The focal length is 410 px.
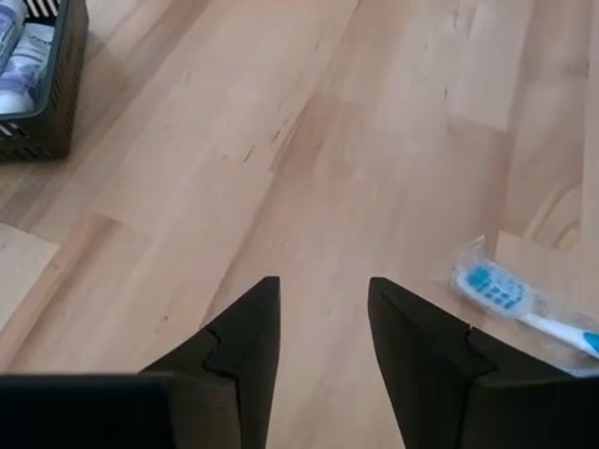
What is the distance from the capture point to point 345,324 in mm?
211

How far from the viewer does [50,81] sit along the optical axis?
204mm

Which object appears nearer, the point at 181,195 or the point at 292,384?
the point at 292,384

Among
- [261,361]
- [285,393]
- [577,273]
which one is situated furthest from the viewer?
[577,273]

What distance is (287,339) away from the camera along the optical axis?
20.6cm

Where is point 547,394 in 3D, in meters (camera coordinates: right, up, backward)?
(0.027, -0.018, -0.043)

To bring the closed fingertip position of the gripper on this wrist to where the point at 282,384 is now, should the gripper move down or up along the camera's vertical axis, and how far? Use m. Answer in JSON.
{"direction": "down", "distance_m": 0.058}

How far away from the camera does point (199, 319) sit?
20.8cm

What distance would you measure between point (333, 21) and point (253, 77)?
0.288 ft

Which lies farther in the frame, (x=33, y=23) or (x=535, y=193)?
(x=33, y=23)

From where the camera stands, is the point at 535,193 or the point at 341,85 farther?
the point at 341,85

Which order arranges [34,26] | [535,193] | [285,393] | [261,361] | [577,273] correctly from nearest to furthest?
[261,361] < [285,393] < [577,273] < [535,193] < [34,26]

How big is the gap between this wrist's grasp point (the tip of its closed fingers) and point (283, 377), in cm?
10.5

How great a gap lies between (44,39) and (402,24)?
265mm

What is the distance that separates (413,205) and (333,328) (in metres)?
0.092

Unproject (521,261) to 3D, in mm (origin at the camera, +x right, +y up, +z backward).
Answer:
(127, -21, -234)

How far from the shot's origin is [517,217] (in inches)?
9.74

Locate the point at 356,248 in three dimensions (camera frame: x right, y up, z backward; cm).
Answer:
(3.2, -1.4, -23.2)

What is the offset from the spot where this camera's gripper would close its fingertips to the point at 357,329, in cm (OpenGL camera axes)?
(2.3, -3.5, -10.1)

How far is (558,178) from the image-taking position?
263mm

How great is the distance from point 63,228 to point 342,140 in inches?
6.99

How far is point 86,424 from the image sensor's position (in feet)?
0.116

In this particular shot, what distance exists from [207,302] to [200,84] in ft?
0.517

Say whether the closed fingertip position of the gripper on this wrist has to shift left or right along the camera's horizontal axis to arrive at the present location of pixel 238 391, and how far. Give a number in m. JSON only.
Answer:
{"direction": "left", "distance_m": 0.017}

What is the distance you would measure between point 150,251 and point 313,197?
0.099 metres

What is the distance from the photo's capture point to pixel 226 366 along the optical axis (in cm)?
6.2

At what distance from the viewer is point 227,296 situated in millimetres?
214
